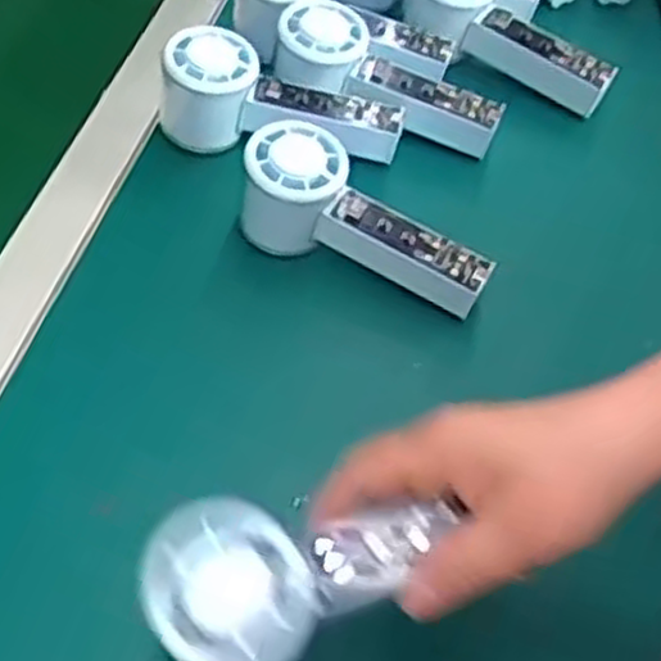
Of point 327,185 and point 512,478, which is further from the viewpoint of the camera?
point 327,185

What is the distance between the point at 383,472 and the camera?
386mm

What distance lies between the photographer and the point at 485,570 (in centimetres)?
36.9

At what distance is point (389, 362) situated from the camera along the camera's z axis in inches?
22.10

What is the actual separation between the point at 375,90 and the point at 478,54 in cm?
9.7

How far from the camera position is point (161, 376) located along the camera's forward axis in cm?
52.8

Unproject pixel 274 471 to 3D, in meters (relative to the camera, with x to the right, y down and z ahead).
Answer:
(-0.031, 0.076, 0.523)

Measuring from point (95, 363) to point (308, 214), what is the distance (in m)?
0.15

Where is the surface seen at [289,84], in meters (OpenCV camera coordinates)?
(-0.027, -0.158, 0.616)

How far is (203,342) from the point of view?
53.9 centimetres

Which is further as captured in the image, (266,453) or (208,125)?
(208,125)

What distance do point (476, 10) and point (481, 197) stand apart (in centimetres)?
13.1

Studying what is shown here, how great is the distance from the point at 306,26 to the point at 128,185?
0.549ft

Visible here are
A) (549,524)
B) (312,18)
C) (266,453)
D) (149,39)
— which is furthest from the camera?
(149,39)

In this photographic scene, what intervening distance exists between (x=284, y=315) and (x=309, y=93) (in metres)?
0.16

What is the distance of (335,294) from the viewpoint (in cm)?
56.8

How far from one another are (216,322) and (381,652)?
0.20 meters

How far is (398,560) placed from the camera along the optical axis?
38.3 cm

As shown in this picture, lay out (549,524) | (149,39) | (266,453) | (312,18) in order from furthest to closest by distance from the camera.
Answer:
1. (149,39)
2. (312,18)
3. (266,453)
4. (549,524)

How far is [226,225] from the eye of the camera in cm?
56.5

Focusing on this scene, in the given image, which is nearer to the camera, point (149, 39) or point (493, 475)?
point (493, 475)

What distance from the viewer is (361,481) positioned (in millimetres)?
389

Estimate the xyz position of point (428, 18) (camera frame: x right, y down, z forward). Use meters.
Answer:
(0.067, -0.215, 0.667)
